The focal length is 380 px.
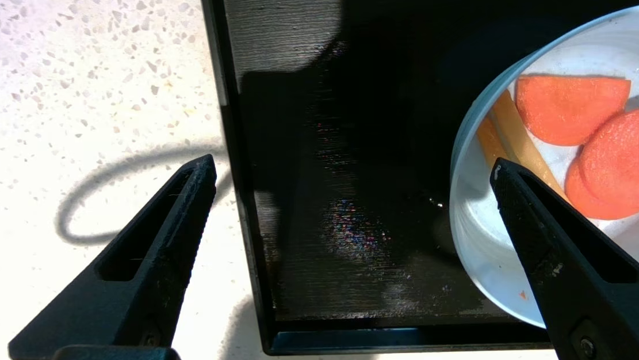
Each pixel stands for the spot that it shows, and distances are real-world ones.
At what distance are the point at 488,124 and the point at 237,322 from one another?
0.602 feet

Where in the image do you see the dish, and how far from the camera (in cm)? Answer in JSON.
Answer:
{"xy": [490, 247], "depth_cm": 17.3}

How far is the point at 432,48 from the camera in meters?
0.17

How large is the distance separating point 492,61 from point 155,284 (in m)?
0.16

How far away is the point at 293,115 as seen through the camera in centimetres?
18.1

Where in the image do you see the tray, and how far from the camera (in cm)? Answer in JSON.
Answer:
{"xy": [328, 148], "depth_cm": 18.4}

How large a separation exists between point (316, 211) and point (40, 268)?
0.593ft

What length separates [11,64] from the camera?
193mm

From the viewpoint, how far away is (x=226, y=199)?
0.663 feet

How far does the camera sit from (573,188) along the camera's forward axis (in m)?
0.17

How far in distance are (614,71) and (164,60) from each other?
0.671ft

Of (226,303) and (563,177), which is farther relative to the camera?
(226,303)

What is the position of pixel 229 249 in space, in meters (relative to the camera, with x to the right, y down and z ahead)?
(-0.052, 0.040, 0.216)

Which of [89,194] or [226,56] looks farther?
[89,194]

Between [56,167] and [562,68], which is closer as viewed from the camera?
[562,68]

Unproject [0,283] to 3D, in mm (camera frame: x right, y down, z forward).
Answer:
(-204, 66, 239)

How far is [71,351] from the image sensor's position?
61 mm

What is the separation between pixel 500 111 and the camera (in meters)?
0.16

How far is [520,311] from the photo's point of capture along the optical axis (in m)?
0.15

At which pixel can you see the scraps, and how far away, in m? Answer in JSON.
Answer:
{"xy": [616, 165], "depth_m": 0.162}
